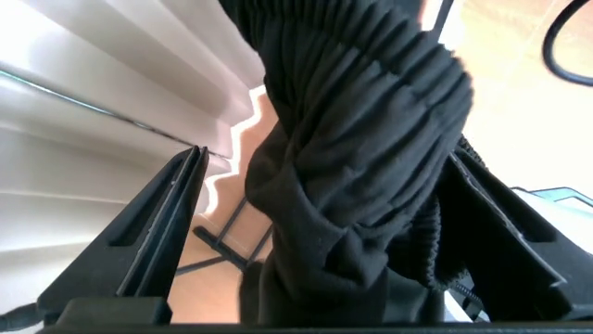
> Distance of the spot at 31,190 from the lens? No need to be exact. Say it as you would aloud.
sixty-seven centimetres
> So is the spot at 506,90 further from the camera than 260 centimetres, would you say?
no
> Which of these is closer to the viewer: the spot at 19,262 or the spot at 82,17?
the spot at 82,17
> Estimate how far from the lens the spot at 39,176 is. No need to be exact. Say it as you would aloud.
sixty-seven centimetres
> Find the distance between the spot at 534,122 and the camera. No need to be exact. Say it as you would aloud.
one hundred eleven centimetres
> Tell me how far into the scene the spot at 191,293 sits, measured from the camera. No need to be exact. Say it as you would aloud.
one hundred thirty-six centimetres
